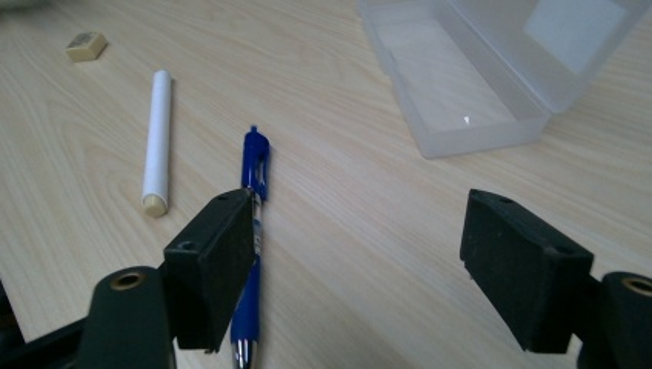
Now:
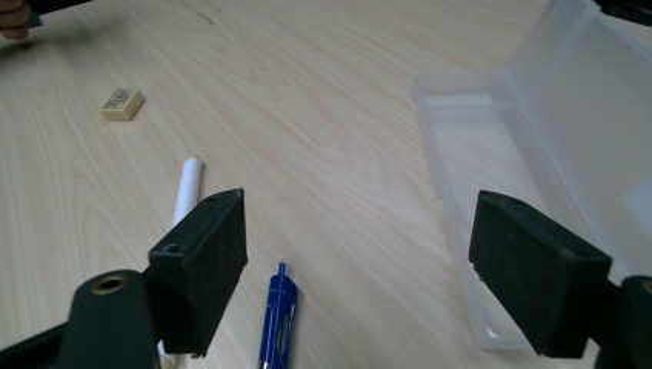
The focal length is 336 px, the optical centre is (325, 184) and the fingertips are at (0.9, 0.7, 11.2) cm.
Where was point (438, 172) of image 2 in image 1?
[384, 59]
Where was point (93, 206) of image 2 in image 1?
[70, 121]
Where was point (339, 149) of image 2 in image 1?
[295, 55]
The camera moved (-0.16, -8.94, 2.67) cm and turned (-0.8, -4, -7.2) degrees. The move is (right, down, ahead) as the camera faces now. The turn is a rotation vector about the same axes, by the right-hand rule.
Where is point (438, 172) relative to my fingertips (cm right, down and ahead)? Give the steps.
In image 1: (384, 59)
Lens distortion: small
Corrected for the turn = (384, 59) rotated by (0.8, 4, 7.2) degrees = (425, 62)
Parallax in y = 62 − 172 = -110 px
Pixels from centre = 62 − 184 = -122 px
Depth = (focal length × move down − pixels from centre × move ahead) ÷ parallax = (336 × (-8.94) − (-122) × 2.67) ÷ (-110) = (-3003.84 − (-325.74)) ÷ (-110) = -2678.1 ÷ (-110) = 24.3 cm
Right of the camera = (x − centre x) × depth ÷ focal length = (438 − 325) × 24.3 ÷ 336 = 8.2 cm
Down from the camera = (y − centre y) × depth ÷ focal length = (172 − 184) × 24.3 ÷ 336 = -0.9 cm
From the fingertips = (right, down, depth) − fingertips = (8.2, -0.9, 24.3) − (0.9, 0.7, 11.2) = (7.3, -1.6, 13.1) cm
If I closed now, would that point be between the fingertips? no
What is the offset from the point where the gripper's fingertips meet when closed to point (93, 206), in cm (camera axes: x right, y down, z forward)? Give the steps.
In image 1: (70, 121)
Lens distortion: small
Corrected for the turn = (70, 121) rotated by (0.8, 4, 7.2) degrees = (114, 91)
Parallax in y = 91 − 206 = -115 px
Pixels from centre = 91 − 184 = -93 px
Depth = (focal length × move down − pixels from centre × move ahead) ÷ parallax = (336 × (-8.94) − (-93) × 2.67) ÷ (-115) = (-3003.84 − (-248.31)) ÷ (-115) = -2755.53 ÷ (-115) = 24.0 cm
Right of the camera ≈ -16.8 cm
Down from the camera ≈ 1.6 cm
From the fingertips = (right, down, depth) − fingertips = (-16.8, 1.6, 24.0) − (0.9, 0.7, 11.2) = (-17.7, 0.9, 12.8) cm
If I closed now, would that point be between the fingertips? no
